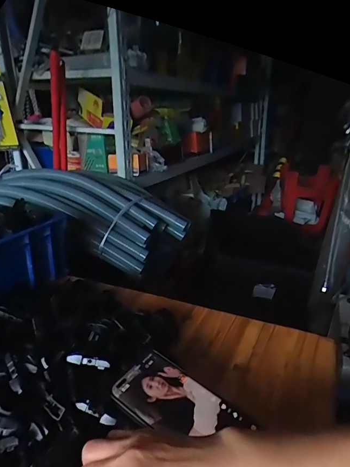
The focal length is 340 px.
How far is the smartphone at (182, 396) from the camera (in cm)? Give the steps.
Edge pixels: (149, 353), (257, 429)
Physical size parallel to the image plane ~ 14.3 cm
Size in pixels = sqrt((257 - 149)**2 + (429 - 353)**2) = 132 px
Depth = focal length * physical size / size in pixels = 340 * 14.3 / 132 = 36.8 cm
